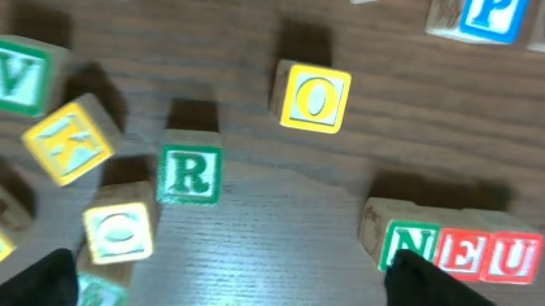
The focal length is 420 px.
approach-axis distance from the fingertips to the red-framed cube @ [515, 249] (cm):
10
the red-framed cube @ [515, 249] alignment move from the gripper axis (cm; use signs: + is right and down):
(+16, +9)
